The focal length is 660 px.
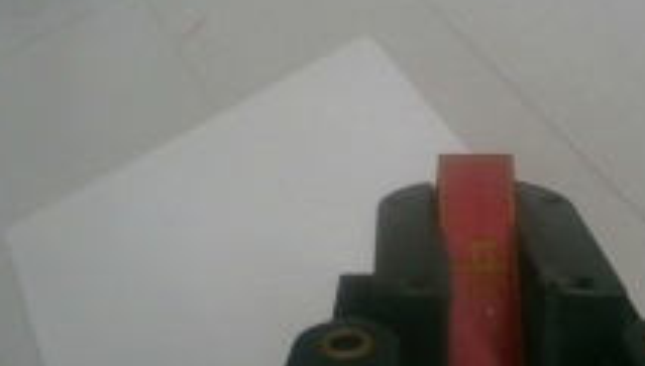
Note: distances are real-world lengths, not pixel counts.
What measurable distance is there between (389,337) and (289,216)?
5.83 inches

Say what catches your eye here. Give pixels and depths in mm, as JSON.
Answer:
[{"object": "small flat red block", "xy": [482, 279], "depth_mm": 88}]

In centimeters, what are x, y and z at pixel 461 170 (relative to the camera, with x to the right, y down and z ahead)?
(2.1, -0.2, 9.6)

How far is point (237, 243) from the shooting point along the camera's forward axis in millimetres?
218

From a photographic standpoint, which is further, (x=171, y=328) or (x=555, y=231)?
(x=171, y=328)

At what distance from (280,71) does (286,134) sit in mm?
31

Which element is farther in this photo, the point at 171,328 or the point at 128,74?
the point at 128,74

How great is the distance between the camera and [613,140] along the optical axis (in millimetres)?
205

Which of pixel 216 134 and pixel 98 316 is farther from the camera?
pixel 216 134

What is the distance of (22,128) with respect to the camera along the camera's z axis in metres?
0.27

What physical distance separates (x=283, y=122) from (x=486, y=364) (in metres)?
0.17

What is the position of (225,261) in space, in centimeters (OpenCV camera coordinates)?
(-3.0, 2.5, 21.5)

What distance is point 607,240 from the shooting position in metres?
0.19

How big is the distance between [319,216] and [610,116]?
102mm

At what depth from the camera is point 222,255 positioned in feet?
0.71

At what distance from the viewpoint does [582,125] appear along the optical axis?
0.21 meters

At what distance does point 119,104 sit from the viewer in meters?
0.26

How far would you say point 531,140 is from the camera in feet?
0.70
